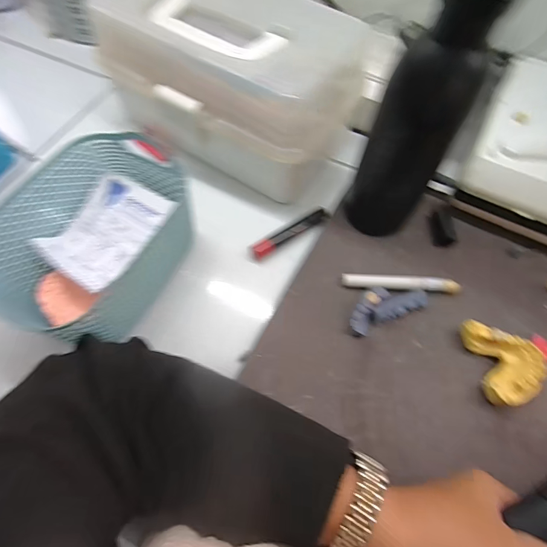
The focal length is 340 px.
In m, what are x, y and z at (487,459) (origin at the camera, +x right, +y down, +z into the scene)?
(0.162, 0.141, 0.260)

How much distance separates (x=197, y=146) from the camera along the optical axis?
0.364 meters

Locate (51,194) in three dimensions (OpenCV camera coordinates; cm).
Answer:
(-19.2, -6.9, 29.8)

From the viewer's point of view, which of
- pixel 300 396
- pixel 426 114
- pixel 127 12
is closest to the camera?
pixel 426 114

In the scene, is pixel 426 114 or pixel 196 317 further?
pixel 196 317

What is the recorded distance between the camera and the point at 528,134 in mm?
333

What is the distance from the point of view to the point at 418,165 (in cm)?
28.9

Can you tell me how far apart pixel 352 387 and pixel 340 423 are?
0.101ft

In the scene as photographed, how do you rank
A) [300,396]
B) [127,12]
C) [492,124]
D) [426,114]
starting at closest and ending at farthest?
1. [426,114]
2. [300,396]
3. [127,12]
4. [492,124]

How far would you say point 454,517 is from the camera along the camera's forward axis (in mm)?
187

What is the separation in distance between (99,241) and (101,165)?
7.3cm

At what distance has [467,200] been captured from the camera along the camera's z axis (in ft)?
1.150

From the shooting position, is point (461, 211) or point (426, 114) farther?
point (461, 211)

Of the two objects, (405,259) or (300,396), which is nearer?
(300,396)

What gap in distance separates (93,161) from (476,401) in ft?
1.297

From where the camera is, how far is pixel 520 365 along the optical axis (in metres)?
0.280

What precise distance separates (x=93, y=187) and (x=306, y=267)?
216mm

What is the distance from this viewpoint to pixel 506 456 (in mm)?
262

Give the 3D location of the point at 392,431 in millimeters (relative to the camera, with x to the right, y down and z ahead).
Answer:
(94, 126, 274)

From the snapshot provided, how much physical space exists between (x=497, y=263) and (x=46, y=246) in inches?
16.70

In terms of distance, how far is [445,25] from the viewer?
0.211m

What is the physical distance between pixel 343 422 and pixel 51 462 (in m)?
0.198

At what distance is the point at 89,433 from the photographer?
18.2 cm
